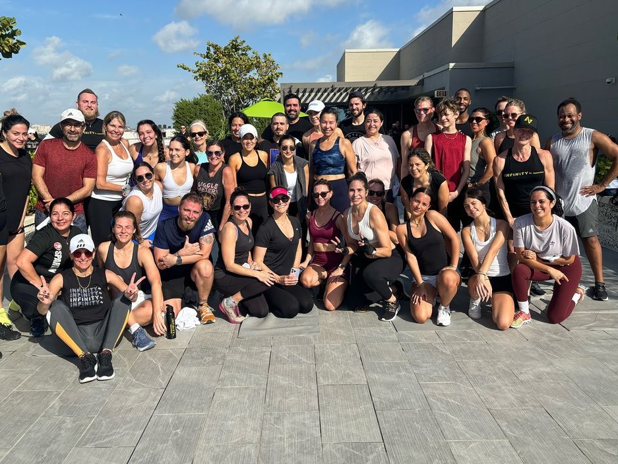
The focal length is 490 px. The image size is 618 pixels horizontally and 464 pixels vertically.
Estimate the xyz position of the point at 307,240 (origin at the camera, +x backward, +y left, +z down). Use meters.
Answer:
(-5.84, 0.03, 0.10)

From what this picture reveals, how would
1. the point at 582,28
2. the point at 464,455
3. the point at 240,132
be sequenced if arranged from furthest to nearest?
the point at 582,28, the point at 240,132, the point at 464,455

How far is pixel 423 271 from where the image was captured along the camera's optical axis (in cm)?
463

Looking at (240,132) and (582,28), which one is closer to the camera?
(240,132)

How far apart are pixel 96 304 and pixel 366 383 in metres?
2.11

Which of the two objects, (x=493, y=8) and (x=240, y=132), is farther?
(x=493, y=8)

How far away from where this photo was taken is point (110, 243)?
13.4 feet

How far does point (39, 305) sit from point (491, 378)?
3321mm

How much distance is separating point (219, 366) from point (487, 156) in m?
3.39

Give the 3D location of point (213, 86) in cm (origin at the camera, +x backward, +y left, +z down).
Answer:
(-2842, 562, -857)

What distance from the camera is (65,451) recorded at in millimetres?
2641

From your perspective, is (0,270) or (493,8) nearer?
(0,270)

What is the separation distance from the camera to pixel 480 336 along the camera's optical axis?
13.3ft

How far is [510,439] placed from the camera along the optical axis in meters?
2.70

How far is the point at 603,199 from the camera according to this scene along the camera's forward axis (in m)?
6.93

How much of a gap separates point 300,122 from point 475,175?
92.2 inches

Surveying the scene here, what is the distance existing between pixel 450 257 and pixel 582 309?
1.30 meters

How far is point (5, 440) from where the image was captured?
9.01 feet

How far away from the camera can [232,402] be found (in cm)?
309

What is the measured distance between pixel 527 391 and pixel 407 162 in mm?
2571

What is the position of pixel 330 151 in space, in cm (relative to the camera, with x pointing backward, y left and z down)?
(-518, -23, -85)

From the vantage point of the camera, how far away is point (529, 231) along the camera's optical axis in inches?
170

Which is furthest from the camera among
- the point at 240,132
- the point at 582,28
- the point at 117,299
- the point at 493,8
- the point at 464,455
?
the point at 493,8
